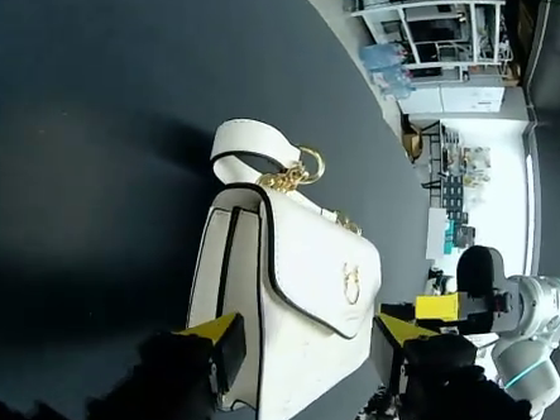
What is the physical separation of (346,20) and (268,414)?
11.070 feet

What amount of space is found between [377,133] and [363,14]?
311.6 cm

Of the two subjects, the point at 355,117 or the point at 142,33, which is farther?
the point at 355,117

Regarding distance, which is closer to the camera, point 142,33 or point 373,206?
point 142,33

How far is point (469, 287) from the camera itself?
0.880 feet

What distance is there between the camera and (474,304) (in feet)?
0.781

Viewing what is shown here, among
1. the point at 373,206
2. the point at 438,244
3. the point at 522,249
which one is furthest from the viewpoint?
the point at 522,249

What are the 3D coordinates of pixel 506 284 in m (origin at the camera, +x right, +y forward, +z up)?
(0.278, 0.234, -0.089)

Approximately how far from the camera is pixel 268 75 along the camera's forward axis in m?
0.202

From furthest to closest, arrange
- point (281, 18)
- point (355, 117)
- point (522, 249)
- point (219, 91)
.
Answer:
point (522, 249) → point (355, 117) → point (281, 18) → point (219, 91)

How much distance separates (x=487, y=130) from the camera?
4075 millimetres

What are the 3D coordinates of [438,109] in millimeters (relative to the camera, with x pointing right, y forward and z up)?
(2848, 4062, 1909)

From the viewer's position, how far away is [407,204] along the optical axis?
72.9 centimetres

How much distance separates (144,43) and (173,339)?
0.477 ft

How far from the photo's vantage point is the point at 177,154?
0.463 feet

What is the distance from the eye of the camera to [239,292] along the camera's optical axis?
0.129 meters

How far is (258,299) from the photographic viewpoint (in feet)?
0.391

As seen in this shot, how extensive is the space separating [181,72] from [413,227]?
35.24 inches

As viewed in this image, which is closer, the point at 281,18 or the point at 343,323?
the point at 343,323

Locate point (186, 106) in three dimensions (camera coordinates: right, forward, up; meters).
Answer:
(-0.056, 0.143, 0.061)

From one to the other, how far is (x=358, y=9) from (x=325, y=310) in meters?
3.525

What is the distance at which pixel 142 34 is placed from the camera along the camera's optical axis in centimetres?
11.1

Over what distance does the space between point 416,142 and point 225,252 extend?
542.1 centimetres
